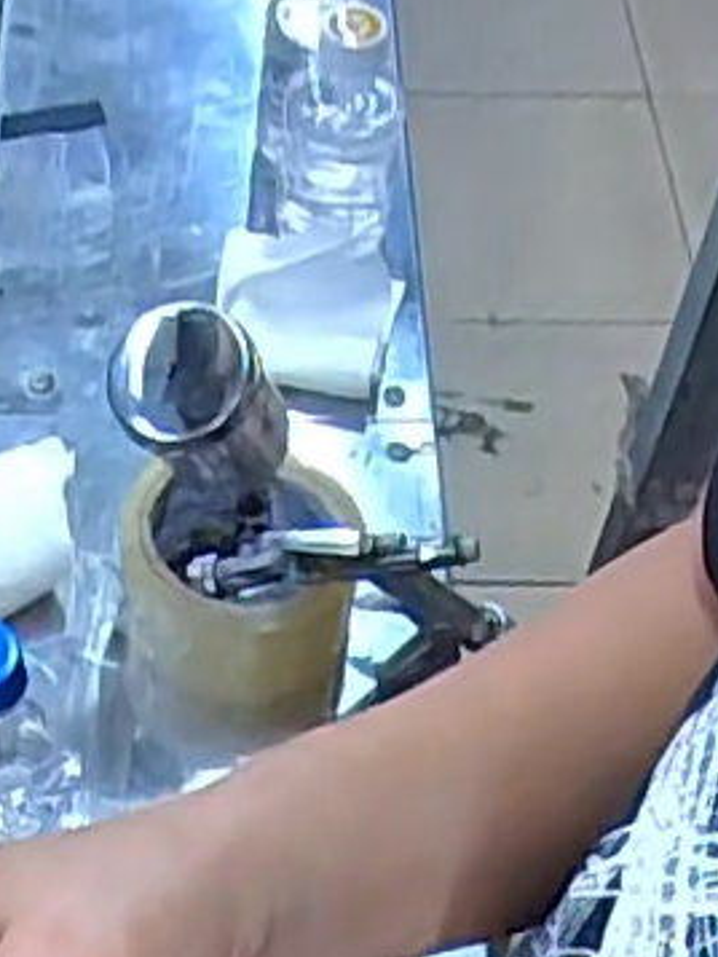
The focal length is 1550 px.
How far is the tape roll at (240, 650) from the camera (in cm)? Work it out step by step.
Edges: (286, 461), (284, 738)
Real size ~ 12.2 cm
Size in the image = sqrt((286 - 284)**2 + (738 - 461)**2) = 277 px
Depth = focal length * real size / size in the image = 1550 * 12.2 / 277 = 68.3 cm
